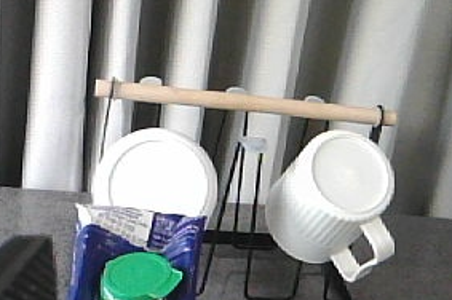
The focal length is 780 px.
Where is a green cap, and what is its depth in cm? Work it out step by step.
Pixel: (138, 281)
Edges: (101, 286), (176, 286)
Size in the image = 176 - 101 = 75 px
Actual size ≈ 3.2 cm
Distance from the camera = focal length × actual size / size in the image = 780 × 3.2 / 75 = 33.3 cm
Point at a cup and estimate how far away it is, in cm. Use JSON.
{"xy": [329, 198], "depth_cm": 58.7}
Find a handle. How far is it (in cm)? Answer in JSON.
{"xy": [376, 233], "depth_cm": 59.2}
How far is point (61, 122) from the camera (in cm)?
76.6
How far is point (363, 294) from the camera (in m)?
0.718
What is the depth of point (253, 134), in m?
0.773
